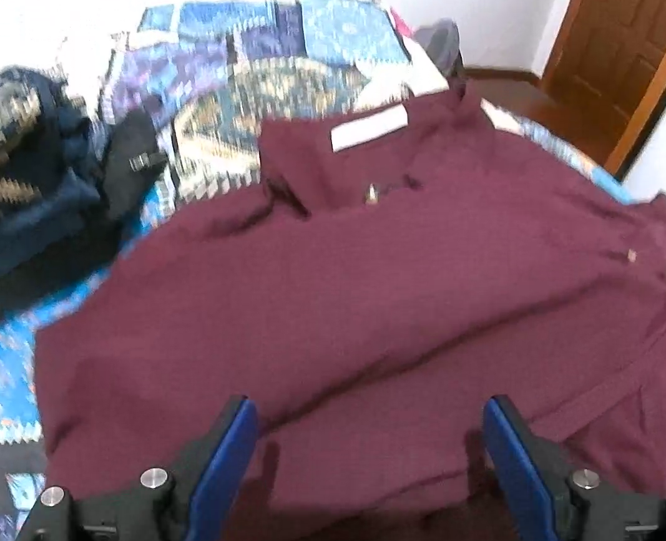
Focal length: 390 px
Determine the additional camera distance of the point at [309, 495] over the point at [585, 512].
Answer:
The gap is 73 mm.
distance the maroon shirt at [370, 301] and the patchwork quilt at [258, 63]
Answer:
About 343 mm apart.
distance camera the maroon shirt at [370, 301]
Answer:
188 mm, roughly.
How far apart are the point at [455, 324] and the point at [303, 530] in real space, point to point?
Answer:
Just about 112 mm.
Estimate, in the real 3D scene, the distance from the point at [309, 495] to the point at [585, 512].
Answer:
About 101 mm.
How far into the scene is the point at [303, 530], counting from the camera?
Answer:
Roughly 113 mm.
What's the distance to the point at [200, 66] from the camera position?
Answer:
About 405 mm.
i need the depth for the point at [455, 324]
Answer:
Its depth is about 170 mm.
